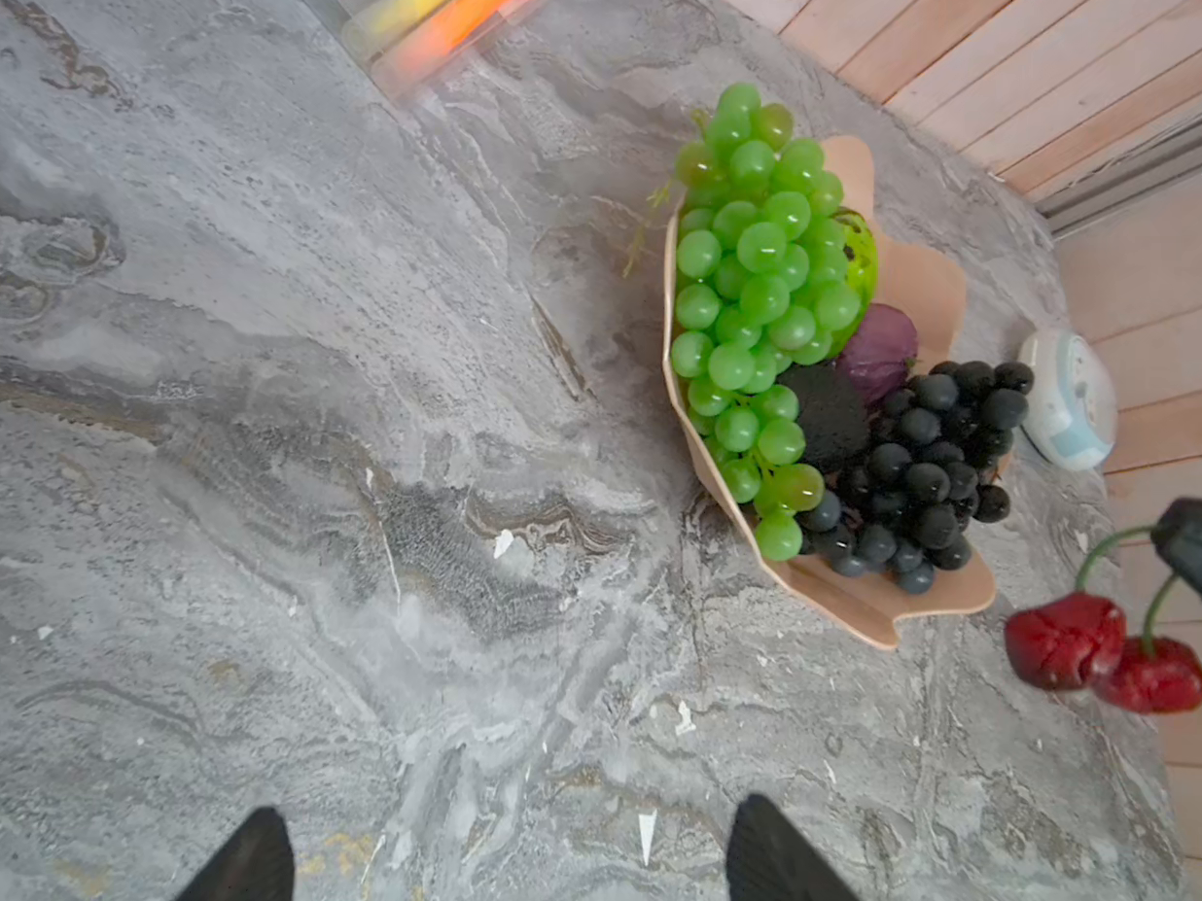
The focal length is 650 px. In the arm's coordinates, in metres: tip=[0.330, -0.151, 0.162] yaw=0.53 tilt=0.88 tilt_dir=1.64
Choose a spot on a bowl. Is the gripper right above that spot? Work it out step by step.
Bowl: pixel (920, 278)
Going straight down, the gripper lands at: (289, 753)
Gap right in the picture ~ 0.324 m
Gap up in the picture ~ 0.230 m
Picture right, in the arm's axes = (cos(yaw), sin(yaw)) = (cos(0.53), sin(0.53)) = (0.863, 0.506)
Picture up, in the arm's axes = (-sin(yaw), cos(yaw)) = (-0.506, 0.863)
Move = gap right * picture right + gap up * picture up = 0.324 * (0.863, 0.506) + 0.230 * (-0.506, 0.863) = (0.163, 0.362) m
New position = tip + move = (0.330, -0.151) + (0.163, 0.362) = (0.493, 0.211) m
Length of the move = sqrt(0.163**2 + 0.362**2) = 0.397 m
Lined up (within 0.02 m)? 0.397 >= 0.02, so no
